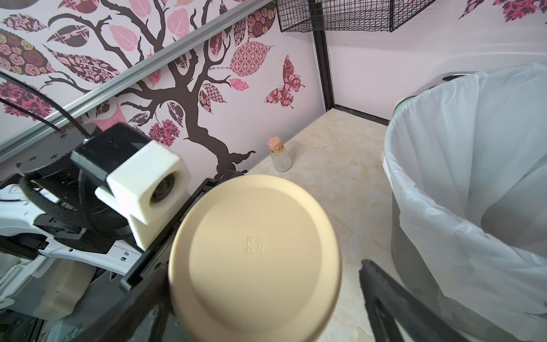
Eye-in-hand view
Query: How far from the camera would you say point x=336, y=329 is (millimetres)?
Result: The depth is 357 mm.
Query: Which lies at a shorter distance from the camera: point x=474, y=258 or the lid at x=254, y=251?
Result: The lid at x=254, y=251, I think.
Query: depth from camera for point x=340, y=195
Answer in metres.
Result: I'd say 0.541 m.
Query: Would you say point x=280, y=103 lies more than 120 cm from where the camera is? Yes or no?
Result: no
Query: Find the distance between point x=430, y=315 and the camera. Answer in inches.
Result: I'd say 2.4 in.
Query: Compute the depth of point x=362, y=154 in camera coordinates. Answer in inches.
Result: Somewhere near 24.1 in.
